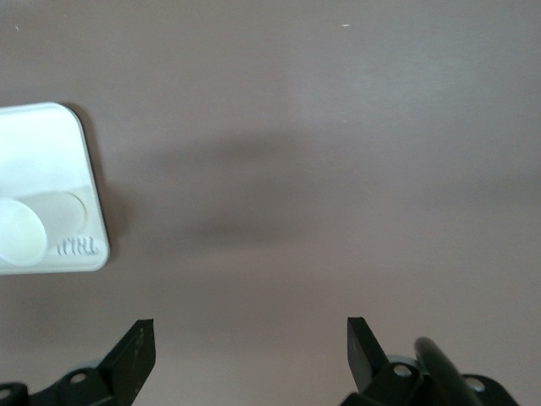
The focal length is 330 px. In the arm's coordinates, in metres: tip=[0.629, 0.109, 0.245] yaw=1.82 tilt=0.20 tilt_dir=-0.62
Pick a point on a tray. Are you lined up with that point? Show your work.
Tray: at (51, 152)
Going straight down, the gripper lands at: (291, 205)
Error right in the image ≈ -0.307 m
Error up in the image ≈ 0.064 m
Image right, in the arm's axes = (cos(yaw), sin(yaw)) = (cos(1.82), sin(1.82)) = (-0.247, 0.969)
Image up, in the arm's axes = (-sin(yaw), cos(yaw)) = (-0.969, -0.247)
Move = error right × image right + error up × image up = -0.307 × (-0.247, 0.969) + 0.064 × (-0.969, -0.247) = (0.014, -0.313) m
New position = tip + move = (0.629, 0.109) + (0.014, -0.313) = (0.643, -0.204) m
Length of the move = √(0.014² + (-0.313)²) = 0.313 m
Lined up (within 0.02 m)? 0.313 ≥ 0.02, so no
